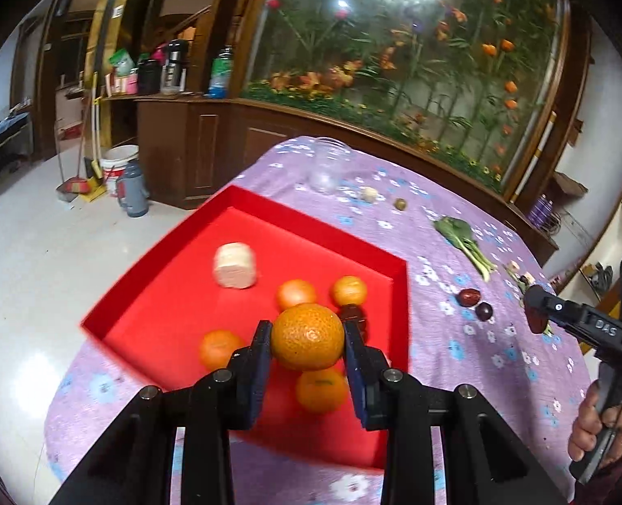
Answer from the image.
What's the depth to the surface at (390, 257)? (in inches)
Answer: approx. 11.3 inches
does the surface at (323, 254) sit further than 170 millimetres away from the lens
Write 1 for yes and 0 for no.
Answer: 1
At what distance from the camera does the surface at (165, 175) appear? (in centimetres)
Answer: approx. 135.9 centimetres
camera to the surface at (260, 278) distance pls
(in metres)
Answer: approx. 0.239 metres
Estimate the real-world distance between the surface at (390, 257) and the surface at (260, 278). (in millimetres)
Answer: approx. 154 millimetres
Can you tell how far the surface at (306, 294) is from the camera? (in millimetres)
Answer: approx. 210 millimetres
